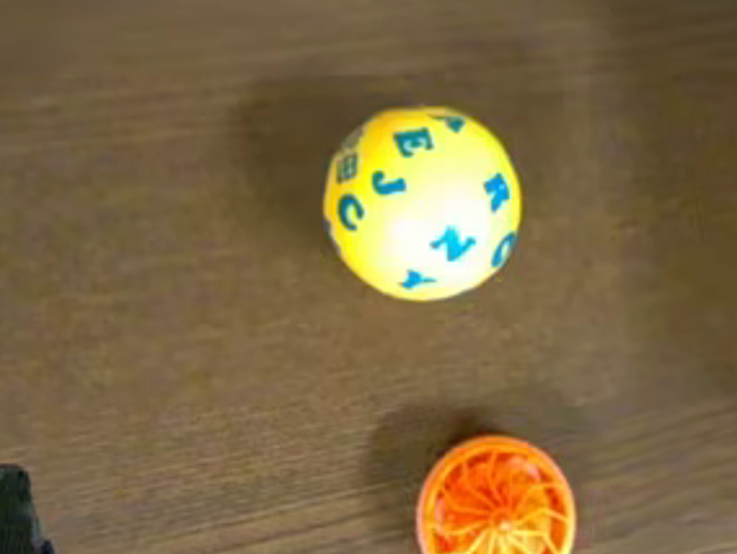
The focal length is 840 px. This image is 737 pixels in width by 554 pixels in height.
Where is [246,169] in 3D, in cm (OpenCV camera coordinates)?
(-4.6, -4.1, 32.5)

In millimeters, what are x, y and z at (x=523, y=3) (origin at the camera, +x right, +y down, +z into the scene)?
(64, -113, 337)

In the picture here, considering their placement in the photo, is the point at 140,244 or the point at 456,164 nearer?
the point at 456,164

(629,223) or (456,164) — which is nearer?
(456,164)

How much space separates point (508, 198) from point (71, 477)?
17.9cm

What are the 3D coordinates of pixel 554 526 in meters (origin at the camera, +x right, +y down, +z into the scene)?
(0.061, 0.081, 0.277)

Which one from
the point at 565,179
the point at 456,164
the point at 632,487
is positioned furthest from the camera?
the point at 565,179

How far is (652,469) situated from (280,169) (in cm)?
17.8

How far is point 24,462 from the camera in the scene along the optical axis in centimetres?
30.7

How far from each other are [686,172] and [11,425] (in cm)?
26.7

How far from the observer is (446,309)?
314 millimetres

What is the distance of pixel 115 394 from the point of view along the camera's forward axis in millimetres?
311

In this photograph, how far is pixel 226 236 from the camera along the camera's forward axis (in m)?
0.321

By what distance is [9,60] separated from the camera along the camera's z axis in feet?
1.099

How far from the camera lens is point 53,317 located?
316 millimetres

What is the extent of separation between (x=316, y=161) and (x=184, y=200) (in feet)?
0.169

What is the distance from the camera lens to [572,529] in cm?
27.8

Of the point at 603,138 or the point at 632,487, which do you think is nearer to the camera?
the point at 632,487

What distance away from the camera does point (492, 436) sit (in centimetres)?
30.5

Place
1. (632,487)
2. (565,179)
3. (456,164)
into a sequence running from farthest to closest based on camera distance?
(565,179), (632,487), (456,164)

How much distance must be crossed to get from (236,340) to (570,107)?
158 mm

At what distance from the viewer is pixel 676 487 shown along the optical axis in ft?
0.988

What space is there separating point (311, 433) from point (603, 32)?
197 millimetres
